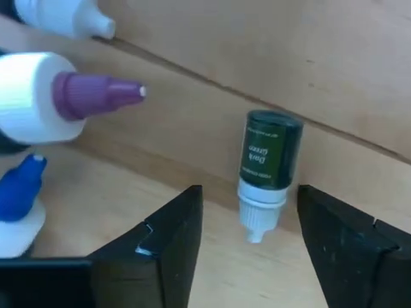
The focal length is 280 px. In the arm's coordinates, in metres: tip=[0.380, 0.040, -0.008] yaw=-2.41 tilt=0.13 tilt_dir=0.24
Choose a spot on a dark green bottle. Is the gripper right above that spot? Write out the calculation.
Dark green bottle: at (270, 154)
Spot straight below the gripper: (257, 200)
Gap right in the picture ~ 0.004 m
Gap up in the picture ~ 0.024 m
Picture right, in the arm's axes = (cos(yaw), sin(yaw)) = (cos(-2.41), sin(-2.41)) = (-0.744, -0.668)
Picture up, in the arm's axes = (-sin(yaw), cos(yaw)) = (0.668, -0.744)
Move = gap right * picture right + gap up * picture up = 0.004 * (-0.744, -0.668) + 0.024 * (0.668, -0.744) = (0.013, -0.021) m
New position = tip + move = (0.380, 0.040) + (0.013, -0.021) = (0.393, 0.019) m
Length of the move = sqrt(0.013**2 + (-0.021)**2) = 0.025 m
Lined up (within 0.02 m)? 0.025 >= 0.02, so no
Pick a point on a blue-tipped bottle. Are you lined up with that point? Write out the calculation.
Blue-tipped bottle: at (9, 201)
Spot straight below the gripper: (257, 200)
Gap right in the picture ~ -0.082 m
Gap up in the picture ~ 0.008 m
Picture right, in the arm's axes = (cos(yaw), sin(yaw)) = (cos(-2.41), sin(-2.41)) = (-0.744, -0.668)
Picture up, in the arm's axes = (-sin(yaw), cos(yaw)) = (0.668, -0.744)
Move = gap right * picture right + gap up * picture up = -0.082 * (-0.744, -0.668) + 0.008 * (0.668, -0.744) = (0.066, 0.049) m
New position = tip + move = (0.380, 0.040) + (0.066, 0.049) = (0.446, 0.089) m
Length of the move = sqrt(0.066**2 + 0.049**2) = 0.082 m
Lined up (within 0.02 m)? 0.082 >= 0.02, so no
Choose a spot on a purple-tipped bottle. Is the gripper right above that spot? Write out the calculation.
Purple-tipped bottle: at (33, 97)
Spot straight below the gripper: (257, 200)
Gap right in the picture ~ -0.065 m
Gap up in the picture ~ 0.042 m
Picture right, in the arm's axes = (cos(yaw), sin(yaw)) = (cos(-2.41), sin(-2.41)) = (-0.744, -0.668)
Picture up, in the arm's axes = (-sin(yaw), cos(yaw)) = (0.668, -0.744)
Move = gap right * picture right + gap up * picture up = -0.065 * (-0.744, -0.668) + 0.042 * (0.668, -0.744) = (0.076, 0.012) m
New position = tip + move = (0.380, 0.040) + (0.076, 0.012) = (0.456, 0.052) m
Length of the move = sqrt(0.076**2 + 0.012**2) = 0.077 m
Lined up (within 0.02 m)? 0.077 >= 0.02, so no
